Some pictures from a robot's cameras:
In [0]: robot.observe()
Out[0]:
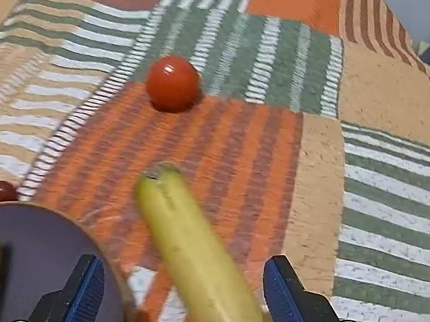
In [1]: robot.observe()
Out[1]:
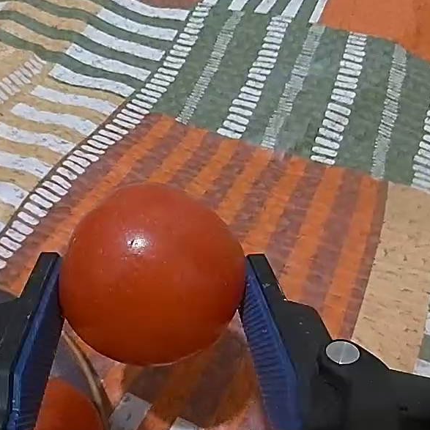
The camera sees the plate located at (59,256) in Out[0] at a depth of 187 millimeters.
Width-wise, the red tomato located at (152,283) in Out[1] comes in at 45 millimeters.
